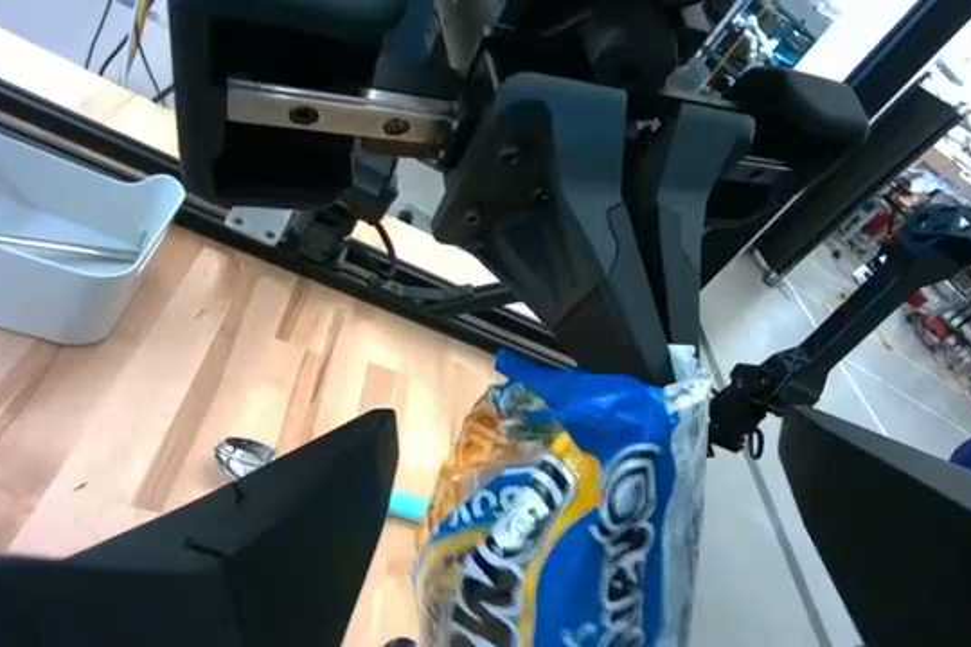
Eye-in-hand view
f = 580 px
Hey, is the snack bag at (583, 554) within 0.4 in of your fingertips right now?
No.
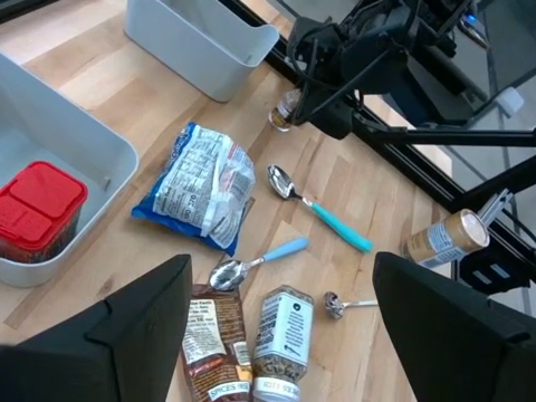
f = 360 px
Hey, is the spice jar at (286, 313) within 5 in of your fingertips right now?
No.
